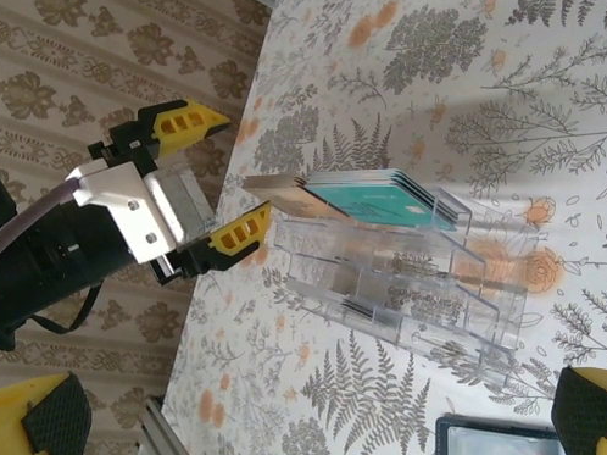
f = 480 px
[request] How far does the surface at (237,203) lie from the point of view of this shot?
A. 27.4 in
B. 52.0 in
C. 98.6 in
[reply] A
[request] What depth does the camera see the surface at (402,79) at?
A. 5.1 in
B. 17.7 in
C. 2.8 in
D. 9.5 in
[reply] B
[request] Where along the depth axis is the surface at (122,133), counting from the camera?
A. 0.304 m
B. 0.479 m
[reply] A
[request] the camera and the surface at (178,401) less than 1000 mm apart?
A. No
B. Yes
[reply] B
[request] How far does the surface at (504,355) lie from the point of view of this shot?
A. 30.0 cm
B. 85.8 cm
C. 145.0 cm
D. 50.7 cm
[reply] A
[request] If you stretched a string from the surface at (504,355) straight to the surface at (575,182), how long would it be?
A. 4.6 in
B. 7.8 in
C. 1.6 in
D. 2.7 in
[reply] A
